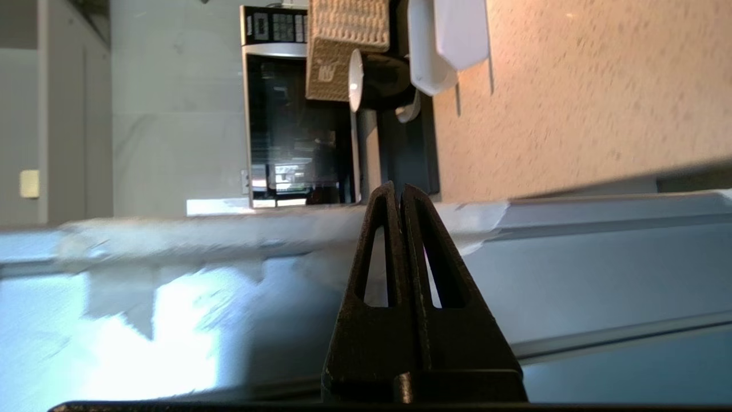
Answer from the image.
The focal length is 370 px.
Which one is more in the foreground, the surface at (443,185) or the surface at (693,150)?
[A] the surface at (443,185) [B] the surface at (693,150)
[B]

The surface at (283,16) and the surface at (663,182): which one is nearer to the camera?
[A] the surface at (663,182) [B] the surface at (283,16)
[A]

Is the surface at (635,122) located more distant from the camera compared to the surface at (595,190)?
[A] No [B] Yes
[A]

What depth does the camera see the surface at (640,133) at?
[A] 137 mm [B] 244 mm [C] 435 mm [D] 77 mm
[B]

